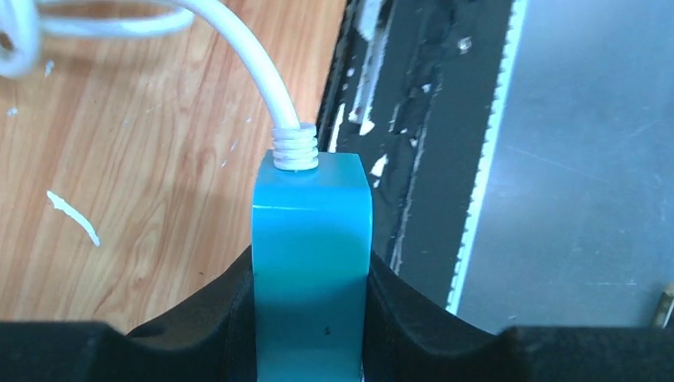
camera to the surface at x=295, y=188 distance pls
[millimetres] roughly 108 millimetres
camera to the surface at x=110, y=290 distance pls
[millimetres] roughly 208 millimetres
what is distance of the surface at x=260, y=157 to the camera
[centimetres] roughly 24.0 centimetres
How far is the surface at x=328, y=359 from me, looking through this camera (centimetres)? roughly 11.3 centimetres
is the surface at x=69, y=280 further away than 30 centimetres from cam no
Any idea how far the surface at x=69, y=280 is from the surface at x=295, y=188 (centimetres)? roughly 15.7 centimetres
